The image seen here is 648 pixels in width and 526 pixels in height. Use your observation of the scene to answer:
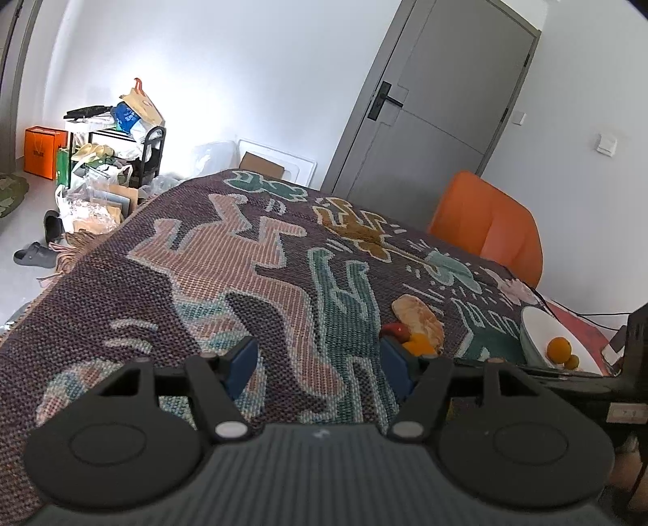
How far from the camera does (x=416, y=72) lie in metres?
1.335

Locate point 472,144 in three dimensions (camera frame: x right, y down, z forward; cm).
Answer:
(92.2, -76.5, 154.3)

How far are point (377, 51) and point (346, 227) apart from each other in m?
1.437

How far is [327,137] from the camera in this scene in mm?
1558

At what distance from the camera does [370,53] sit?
1292mm

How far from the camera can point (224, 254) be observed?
0.865ft

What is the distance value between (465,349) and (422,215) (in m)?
1.641

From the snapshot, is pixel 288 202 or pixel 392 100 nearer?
pixel 288 202

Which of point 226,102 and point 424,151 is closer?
point 226,102

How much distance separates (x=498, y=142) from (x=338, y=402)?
191.5cm

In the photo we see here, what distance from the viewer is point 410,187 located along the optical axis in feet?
5.573

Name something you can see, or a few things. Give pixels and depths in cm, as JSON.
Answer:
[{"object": "orange chair", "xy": [486, 223], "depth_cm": 82.2}, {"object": "rack", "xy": [109, 146], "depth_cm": 132.6}, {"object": "white bowl", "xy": [535, 324], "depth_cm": 34.9}]

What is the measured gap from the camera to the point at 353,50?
4.218 feet

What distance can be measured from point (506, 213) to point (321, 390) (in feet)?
2.971

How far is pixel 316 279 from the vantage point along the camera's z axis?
0.926 feet

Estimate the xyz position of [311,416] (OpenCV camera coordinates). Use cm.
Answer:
(-0.5, 8.6, 16.4)

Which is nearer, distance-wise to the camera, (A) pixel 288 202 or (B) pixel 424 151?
(A) pixel 288 202

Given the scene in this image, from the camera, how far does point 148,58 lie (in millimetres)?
1234
